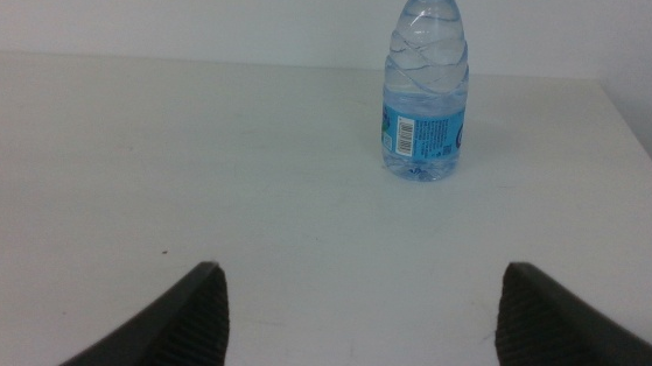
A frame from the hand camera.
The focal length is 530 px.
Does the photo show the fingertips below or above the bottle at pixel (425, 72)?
Below
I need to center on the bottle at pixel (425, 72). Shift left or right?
Right
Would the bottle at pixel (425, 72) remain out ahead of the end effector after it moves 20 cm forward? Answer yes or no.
Yes
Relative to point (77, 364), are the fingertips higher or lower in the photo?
Higher
